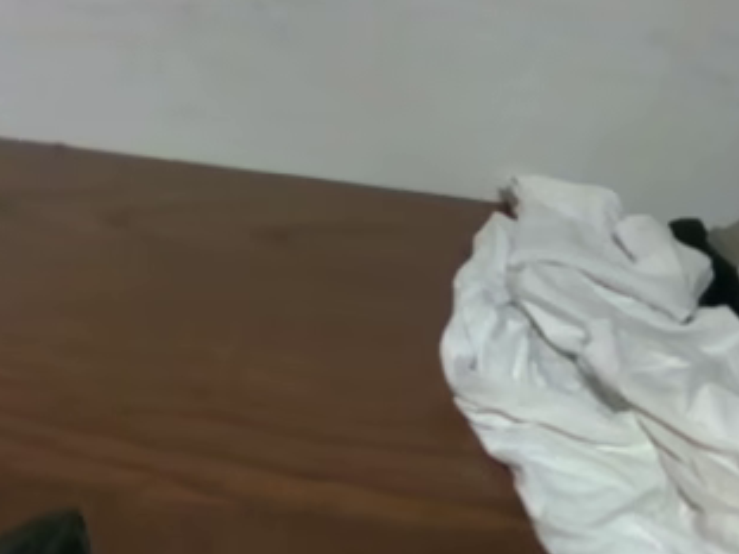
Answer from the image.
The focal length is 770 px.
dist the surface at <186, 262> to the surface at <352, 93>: 18 centimeters
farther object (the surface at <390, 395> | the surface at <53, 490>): the surface at <390, 395>
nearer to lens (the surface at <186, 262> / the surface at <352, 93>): the surface at <186, 262>
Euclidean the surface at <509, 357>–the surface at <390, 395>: 6 centimeters
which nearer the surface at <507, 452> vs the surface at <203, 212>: the surface at <507, 452>
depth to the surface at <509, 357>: 38 centimeters
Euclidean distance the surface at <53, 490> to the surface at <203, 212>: 26 centimeters
